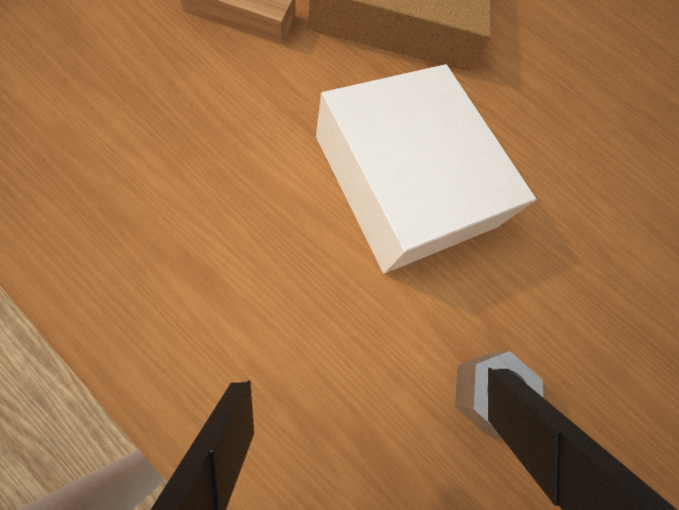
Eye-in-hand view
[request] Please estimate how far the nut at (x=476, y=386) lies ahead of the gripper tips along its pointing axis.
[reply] 5.9 cm
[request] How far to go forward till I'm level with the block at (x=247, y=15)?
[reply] 16.0 cm
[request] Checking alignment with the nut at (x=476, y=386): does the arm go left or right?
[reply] Right
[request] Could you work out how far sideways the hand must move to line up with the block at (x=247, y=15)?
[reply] Left by 7.6 cm
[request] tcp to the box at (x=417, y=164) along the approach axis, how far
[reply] 8.9 cm
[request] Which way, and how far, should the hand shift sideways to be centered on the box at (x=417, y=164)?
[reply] Right by 3.6 cm
